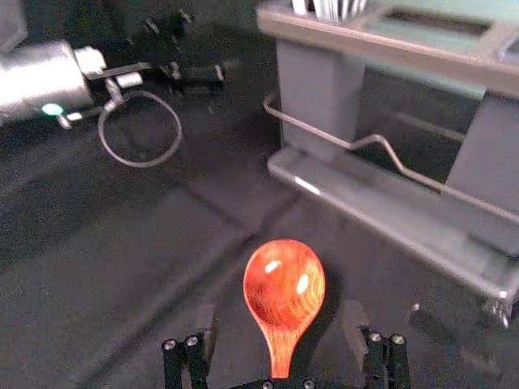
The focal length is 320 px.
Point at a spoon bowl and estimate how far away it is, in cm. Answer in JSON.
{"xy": [284, 279], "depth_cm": 24.4}
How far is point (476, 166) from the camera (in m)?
0.194
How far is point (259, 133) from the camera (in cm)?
39.5
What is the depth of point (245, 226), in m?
0.305
